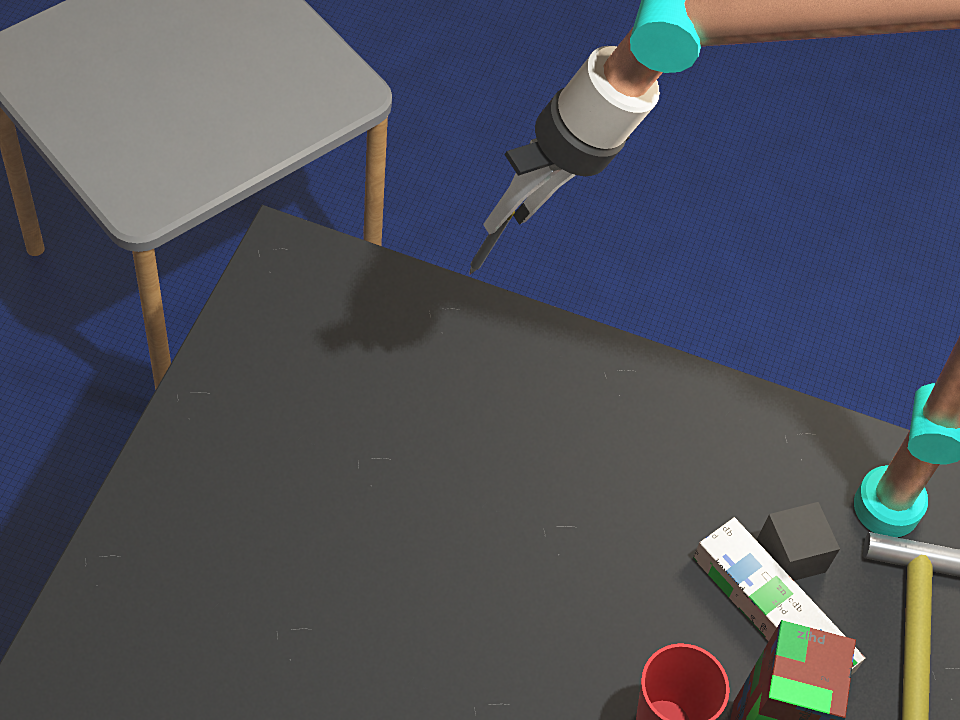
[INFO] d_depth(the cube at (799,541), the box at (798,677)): 0.2 meters.
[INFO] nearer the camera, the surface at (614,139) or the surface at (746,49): The surface at (614,139).
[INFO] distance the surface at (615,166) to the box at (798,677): 1.5 meters.
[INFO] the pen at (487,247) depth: 1.5 meters.
